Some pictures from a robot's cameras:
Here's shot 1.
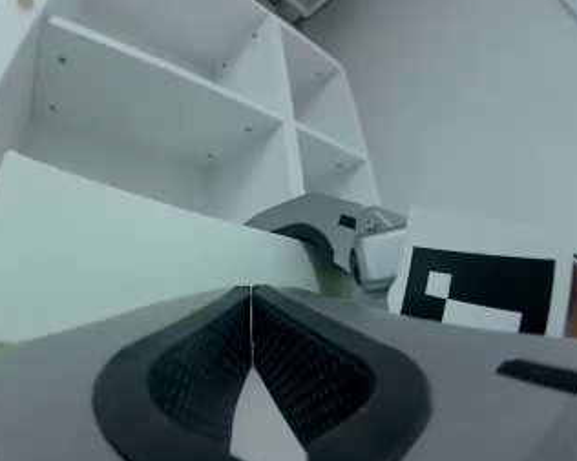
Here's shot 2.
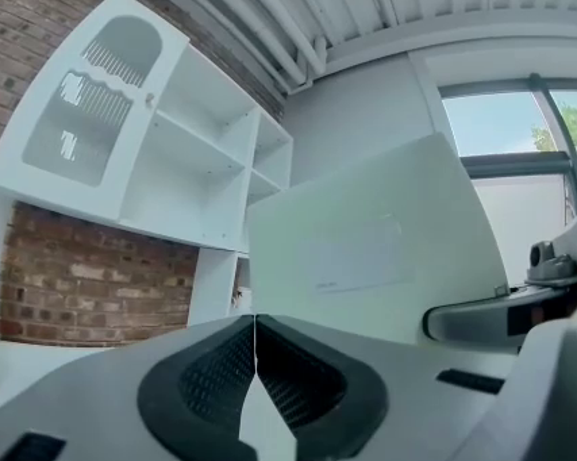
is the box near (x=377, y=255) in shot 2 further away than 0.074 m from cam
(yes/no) yes
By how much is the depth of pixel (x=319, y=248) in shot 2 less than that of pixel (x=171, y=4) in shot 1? 0.231 m
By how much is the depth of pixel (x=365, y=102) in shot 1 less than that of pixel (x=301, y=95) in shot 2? 0.525 m
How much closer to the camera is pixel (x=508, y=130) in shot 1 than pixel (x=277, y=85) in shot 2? 0.778 m
